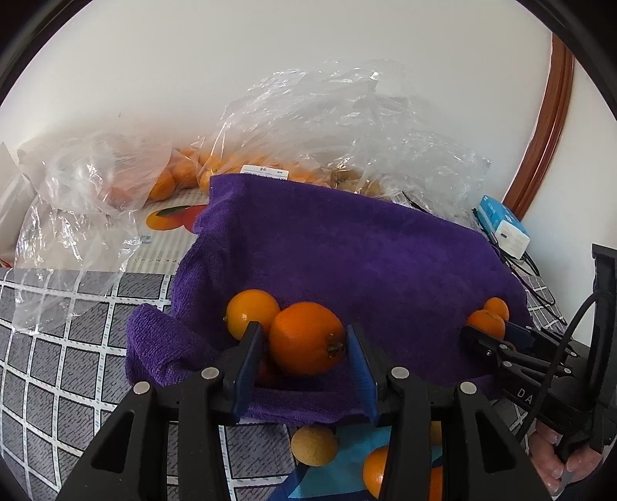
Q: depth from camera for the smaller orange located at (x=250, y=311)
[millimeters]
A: 128
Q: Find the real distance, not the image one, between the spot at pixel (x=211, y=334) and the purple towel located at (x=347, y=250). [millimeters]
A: 150
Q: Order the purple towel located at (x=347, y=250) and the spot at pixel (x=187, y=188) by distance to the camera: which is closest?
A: purple towel located at (x=347, y=250)
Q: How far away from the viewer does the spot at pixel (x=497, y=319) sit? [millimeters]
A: 154
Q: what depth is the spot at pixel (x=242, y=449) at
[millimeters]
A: 98
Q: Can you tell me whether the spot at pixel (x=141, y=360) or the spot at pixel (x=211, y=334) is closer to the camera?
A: spot at pixel (x=141, y=360)
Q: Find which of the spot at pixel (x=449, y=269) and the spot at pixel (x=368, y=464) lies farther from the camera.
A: spot at pixel (x=449, y=269)
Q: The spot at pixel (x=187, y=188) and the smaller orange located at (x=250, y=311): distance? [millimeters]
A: 221
